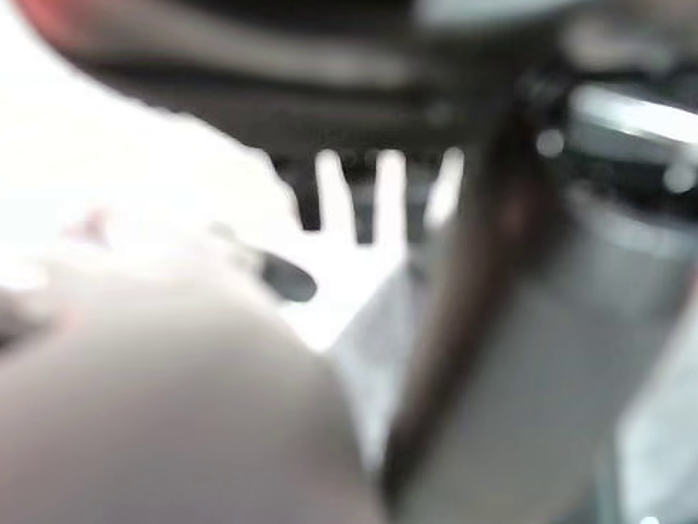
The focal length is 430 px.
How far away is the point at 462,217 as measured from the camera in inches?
2.48

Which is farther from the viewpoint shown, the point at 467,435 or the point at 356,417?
the point at 356,417

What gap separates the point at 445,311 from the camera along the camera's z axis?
0.07 meters

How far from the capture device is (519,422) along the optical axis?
0.07 meters

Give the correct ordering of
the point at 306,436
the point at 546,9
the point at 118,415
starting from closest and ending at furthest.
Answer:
the point at 546,9, the point at 118,415, the point at 306,436

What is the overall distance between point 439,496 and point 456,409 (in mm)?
29

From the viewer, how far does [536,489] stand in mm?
74

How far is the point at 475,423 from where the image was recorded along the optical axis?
6.9 cm

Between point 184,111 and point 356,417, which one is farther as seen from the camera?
point 356,417

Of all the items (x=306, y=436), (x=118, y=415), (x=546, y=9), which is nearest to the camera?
(x=546, y=9)

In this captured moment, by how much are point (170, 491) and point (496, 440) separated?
0.05 meters

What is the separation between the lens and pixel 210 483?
0.07 m

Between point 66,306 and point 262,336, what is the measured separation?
34mm

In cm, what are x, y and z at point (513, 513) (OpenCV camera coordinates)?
(3.3, 5.1, 8.1)

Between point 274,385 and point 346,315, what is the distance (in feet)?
1.63

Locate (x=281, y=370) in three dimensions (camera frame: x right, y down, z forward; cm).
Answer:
(-1.4, 2.3, 8.9)

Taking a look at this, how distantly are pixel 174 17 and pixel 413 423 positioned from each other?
7.1 centimetres

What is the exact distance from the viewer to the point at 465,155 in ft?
0.23

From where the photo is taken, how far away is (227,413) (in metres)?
0.07

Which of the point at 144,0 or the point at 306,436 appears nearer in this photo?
the point at 144,0

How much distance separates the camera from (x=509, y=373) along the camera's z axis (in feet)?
0.20

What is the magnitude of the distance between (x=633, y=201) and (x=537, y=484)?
0.05m

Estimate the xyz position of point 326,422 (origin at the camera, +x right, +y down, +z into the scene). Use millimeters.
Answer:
(-5, 34, 91)
